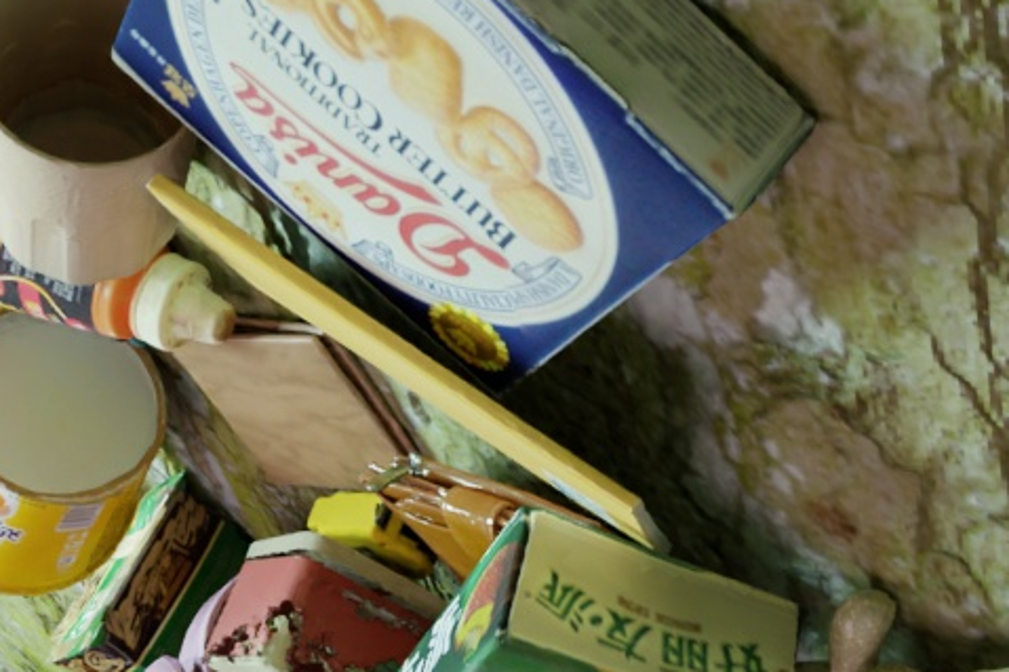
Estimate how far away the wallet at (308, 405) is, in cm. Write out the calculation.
Endpoints: (238, 321), (364, 482)
Physical span ≈ 9.2 cm
Apparent span = √((364 - 238)² + (482 - 321)²) = 204 px
Focal length ≈ 1930 px
Depth = focal length · physical span / apparent span = 1930 · 9.2 / 204 = 87.0 cm
